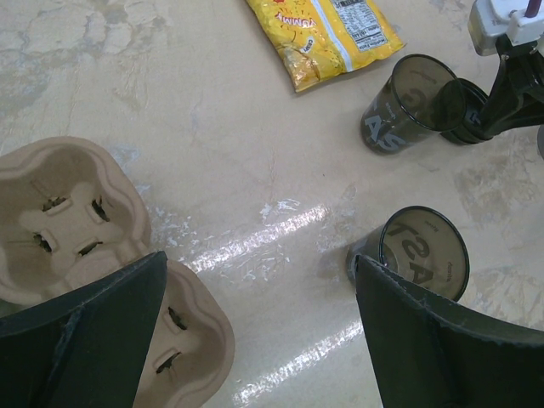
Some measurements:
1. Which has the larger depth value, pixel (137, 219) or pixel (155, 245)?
pixel (155, 245)
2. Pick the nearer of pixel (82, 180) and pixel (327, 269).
pixel (82, 180)
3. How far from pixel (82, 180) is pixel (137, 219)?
6.9 cm
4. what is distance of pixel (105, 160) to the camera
24.1 cm
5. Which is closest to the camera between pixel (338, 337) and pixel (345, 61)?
pixel (338, 337)
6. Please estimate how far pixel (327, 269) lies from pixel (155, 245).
17.5 cm
